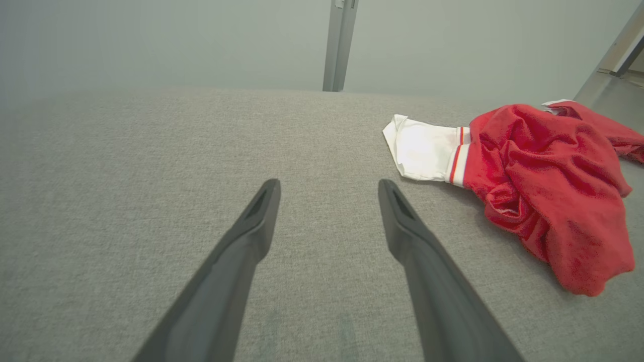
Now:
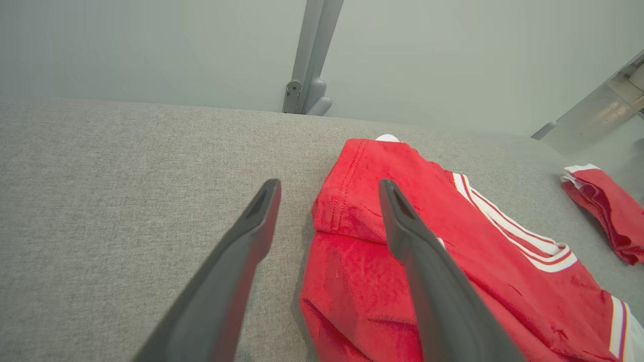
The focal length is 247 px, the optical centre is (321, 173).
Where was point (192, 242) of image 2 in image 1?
[277, 119]
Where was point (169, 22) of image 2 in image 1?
[248, 58]
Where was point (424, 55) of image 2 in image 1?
[428, 64]
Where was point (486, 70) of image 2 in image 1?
[487, 70]
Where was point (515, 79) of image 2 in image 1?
[518, 76]
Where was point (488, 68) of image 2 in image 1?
[488, 69]
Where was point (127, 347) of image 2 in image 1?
[250, 144]
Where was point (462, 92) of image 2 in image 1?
[471, 92]
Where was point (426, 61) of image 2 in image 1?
[431, 69]
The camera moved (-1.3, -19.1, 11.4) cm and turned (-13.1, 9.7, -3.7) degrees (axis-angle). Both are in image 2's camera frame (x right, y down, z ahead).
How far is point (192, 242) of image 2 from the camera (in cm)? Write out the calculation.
Same point in image 1: (277, 119)
Lens distortion: small
Corrected for the turn = (277, 119) rotated by (13.1, -9.7, 3.7) degrees = (232, 46)
Shift in y = 46 − 242 = -196 px
Pixels from centre = 46 − 173 = -127 px
Depth = (focal length × move down − pixels from centre × move ahead) ÷ shift = (247 × (-19.1) − (-127) × 11.4) ÷ (-196) = (-4717.7 − (-1447.8)) ÷ (-196) = -3269.9 ÷ (-196) = 16.7 cm
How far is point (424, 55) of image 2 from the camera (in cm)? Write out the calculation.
Same point in image 1: (428, 64)
Lens distortion: small
Corrected for the turn = (428, 64) rotated by (13.1, -9.7, 3.7) degrees = (401, 4)
Shift in y = 4 − 55 = -51 px
Pixels from centre = 4 − 173 = -169 px
Depth = (focal length × move down − pixels from centre × move ahead) ÷ shift = (247 × (-19.1) − (-169) × 11.4) ÷ (-51) = (-4717.7 − (-1926.6)) ÷ (-51) = -2791.1 ÷ (-51) = 54.7 cm
